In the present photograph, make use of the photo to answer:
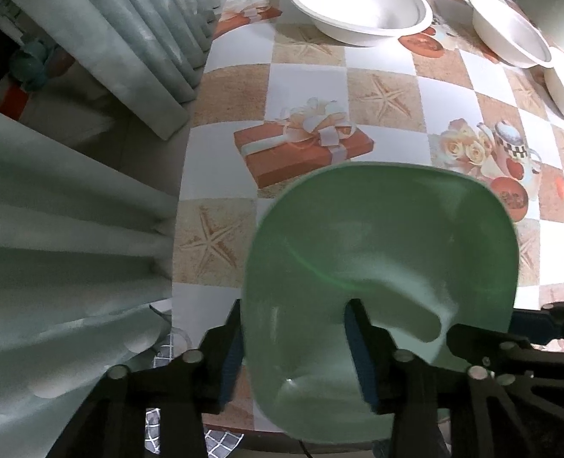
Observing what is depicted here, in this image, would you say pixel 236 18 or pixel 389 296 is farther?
pixel 236 18

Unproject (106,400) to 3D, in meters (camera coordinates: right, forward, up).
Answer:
(-0.053, 0.052, -0.049)

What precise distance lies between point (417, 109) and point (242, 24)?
0.676 feet

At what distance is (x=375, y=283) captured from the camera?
0.132 meters

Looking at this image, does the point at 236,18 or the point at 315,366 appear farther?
the point at 236,18

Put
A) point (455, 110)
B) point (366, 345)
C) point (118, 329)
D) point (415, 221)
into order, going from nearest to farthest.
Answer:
point (366, 345) < point (415, 221) < point (455, 110) < point (118, 329)

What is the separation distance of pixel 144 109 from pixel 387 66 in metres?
0.636

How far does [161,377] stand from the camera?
0.069 meters

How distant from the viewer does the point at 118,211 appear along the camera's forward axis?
1.477 ft

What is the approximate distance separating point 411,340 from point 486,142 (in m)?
0.198

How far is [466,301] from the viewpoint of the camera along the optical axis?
0.411 feet

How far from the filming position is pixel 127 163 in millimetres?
840

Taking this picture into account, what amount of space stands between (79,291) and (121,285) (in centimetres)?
12.8

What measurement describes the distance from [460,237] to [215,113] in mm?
211

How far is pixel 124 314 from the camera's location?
0.498 meters

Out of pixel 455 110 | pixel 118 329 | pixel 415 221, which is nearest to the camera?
pixel 415 221

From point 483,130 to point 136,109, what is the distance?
0.743m

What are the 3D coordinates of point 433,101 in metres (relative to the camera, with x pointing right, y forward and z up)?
(0.138, 0.193, 0.121)

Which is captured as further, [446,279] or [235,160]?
[235,160]

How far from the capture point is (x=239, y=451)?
552 mm

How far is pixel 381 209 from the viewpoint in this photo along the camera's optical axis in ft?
0.391

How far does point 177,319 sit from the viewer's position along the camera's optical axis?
0.636 feet

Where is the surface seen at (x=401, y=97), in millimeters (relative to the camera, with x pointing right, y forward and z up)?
(105, 197, 120)
